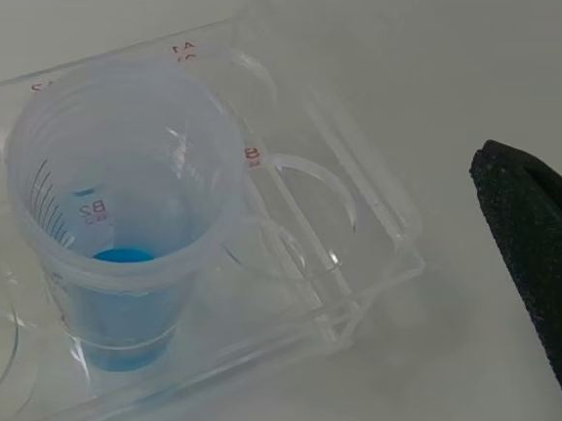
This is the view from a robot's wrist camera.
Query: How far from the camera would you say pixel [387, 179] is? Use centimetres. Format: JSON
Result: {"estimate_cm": 23.8}
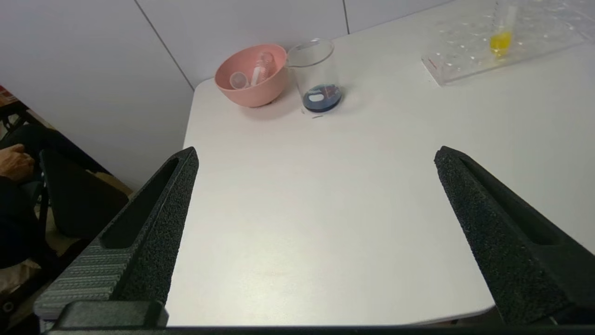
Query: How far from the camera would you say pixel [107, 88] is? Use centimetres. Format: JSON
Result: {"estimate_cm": 72.7}
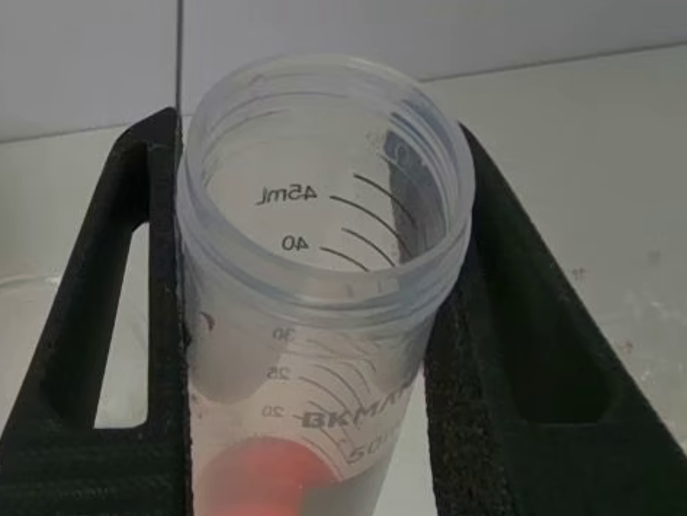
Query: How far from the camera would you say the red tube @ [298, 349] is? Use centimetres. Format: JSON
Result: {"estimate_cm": 10.1}
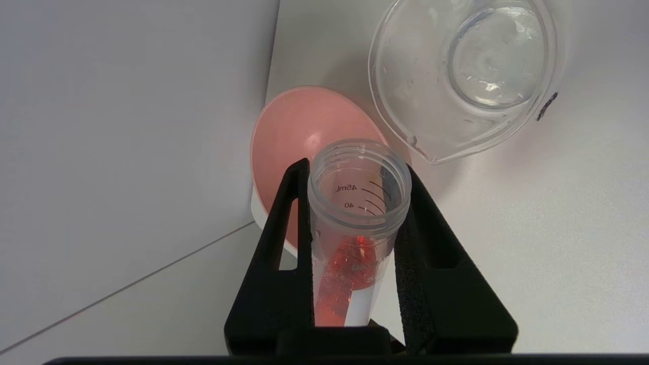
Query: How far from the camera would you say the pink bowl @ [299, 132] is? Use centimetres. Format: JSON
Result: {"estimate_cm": 29.5}
